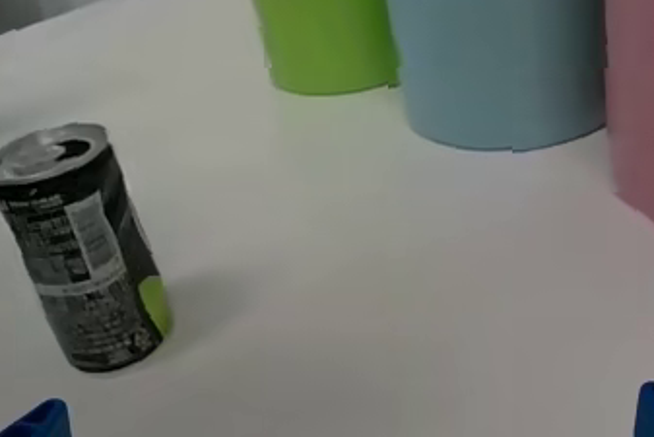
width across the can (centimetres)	5.1
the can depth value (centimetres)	31.4
